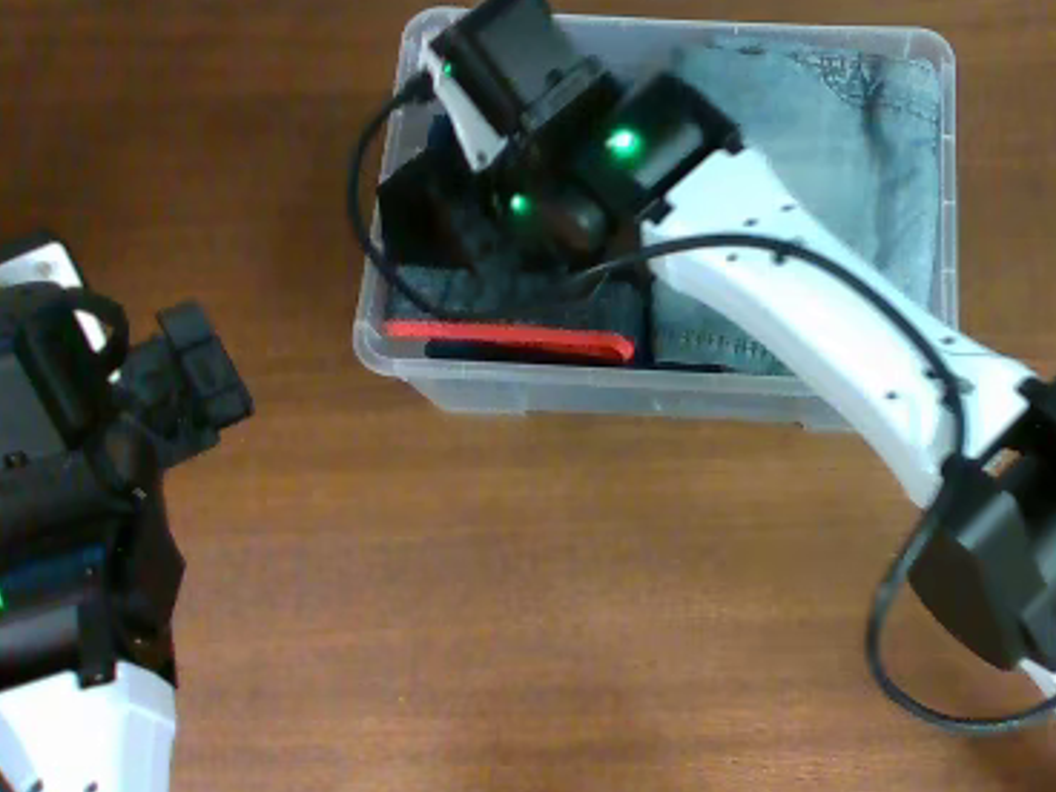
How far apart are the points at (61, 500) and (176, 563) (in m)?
0.051
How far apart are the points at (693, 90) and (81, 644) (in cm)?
33.4
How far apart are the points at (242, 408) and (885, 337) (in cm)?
35.5
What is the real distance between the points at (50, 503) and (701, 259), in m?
0.281
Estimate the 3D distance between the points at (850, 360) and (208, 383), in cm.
34.9
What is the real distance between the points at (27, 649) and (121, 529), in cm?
5.7
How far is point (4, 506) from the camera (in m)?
0.519
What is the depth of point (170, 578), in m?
0.526
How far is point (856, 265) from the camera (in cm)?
55.6
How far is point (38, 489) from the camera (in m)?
0.519
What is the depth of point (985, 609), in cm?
53.4
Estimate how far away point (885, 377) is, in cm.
53.3
